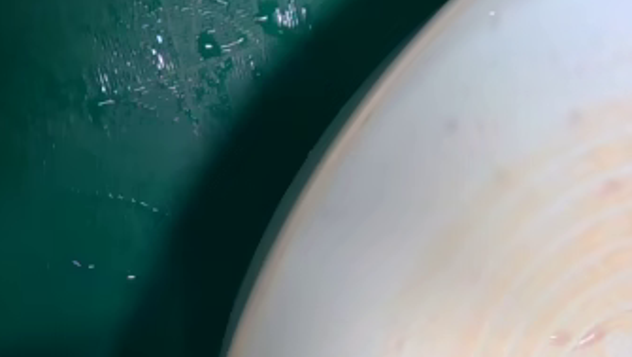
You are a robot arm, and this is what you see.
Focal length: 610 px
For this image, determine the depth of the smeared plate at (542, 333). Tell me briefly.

The depth of the smeared plate at (542, 333) is 11.6 centimetres.

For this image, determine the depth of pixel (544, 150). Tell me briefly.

The depth of pixel (544, 150) is 10.8 centimetres.

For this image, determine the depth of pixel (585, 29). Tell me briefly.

The depth of pixel (585, 29) is 10.6 centimetres.

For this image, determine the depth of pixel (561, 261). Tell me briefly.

The depth of pixel (561, 261) is 11.5 centimetres.

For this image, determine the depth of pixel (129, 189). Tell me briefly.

The depth of pixel (129, 189) is 8.4 centimetres.

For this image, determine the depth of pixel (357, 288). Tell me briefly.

The depth of pixel (357, 288) is 9.8 centimetres.

